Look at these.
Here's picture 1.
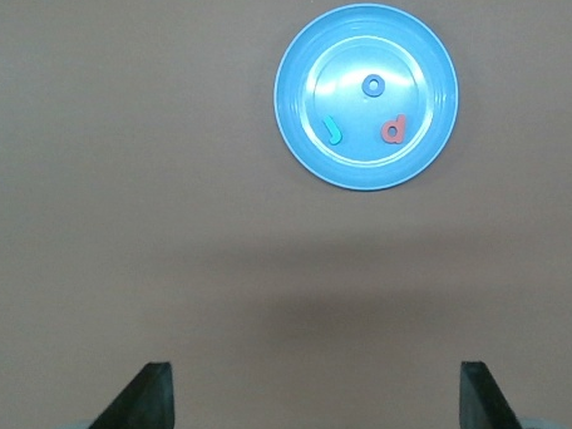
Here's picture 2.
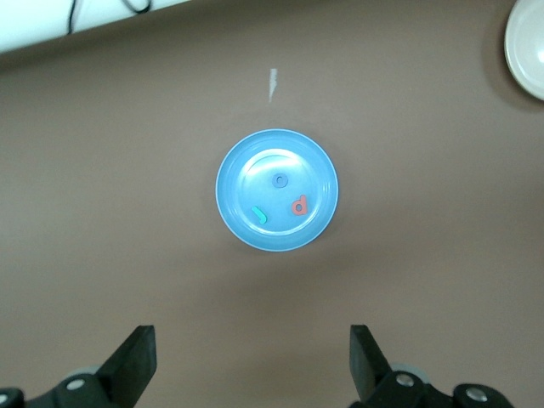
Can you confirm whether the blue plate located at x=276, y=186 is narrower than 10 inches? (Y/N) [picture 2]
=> Y
